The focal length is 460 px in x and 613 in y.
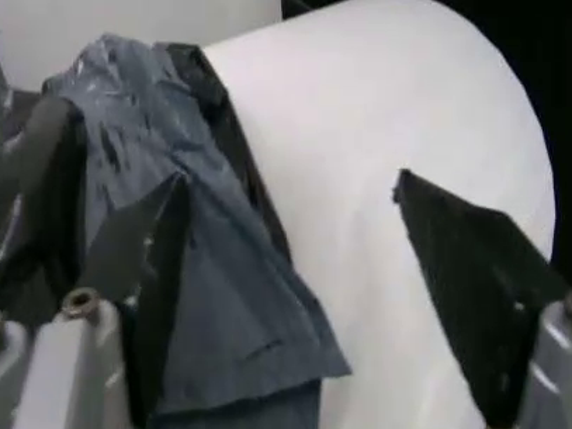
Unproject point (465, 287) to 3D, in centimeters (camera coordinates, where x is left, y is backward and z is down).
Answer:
(-4.0, -10.6, 1.2)

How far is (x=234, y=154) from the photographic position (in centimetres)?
13.7

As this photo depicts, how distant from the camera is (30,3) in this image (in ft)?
2.109

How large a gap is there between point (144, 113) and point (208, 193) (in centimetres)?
3.2

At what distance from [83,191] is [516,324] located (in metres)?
0.118

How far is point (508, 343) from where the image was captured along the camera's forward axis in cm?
9.2

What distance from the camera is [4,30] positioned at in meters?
0.711

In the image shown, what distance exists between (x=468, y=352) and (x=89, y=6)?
0.618 metres

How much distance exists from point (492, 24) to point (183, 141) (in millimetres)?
302

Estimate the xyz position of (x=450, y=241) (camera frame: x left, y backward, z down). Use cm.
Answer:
(-3.8, -11.2, 0.5)

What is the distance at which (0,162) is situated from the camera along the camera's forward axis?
0.124 m

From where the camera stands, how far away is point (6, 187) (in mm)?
121

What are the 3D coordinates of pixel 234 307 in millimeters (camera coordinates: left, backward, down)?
(15, -131, 20)

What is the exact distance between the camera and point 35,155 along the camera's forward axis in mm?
126

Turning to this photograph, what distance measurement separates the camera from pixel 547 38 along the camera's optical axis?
1.099ft

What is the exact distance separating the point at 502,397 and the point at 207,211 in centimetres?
7.9

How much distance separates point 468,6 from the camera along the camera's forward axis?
1.169 feet

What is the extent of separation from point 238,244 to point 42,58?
0.718 meters
